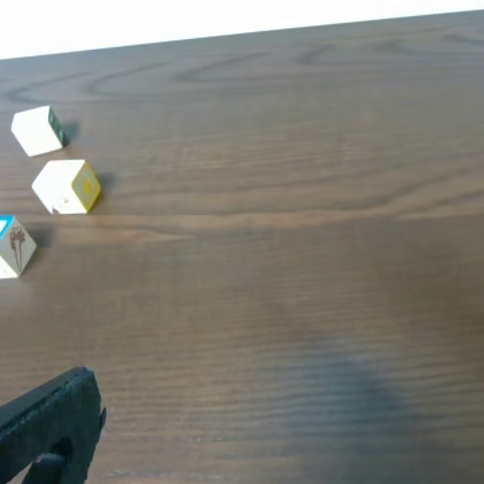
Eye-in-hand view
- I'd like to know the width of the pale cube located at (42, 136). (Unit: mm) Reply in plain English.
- 36 mm
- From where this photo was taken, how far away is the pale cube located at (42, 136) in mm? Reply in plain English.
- The depth is 381 mm.
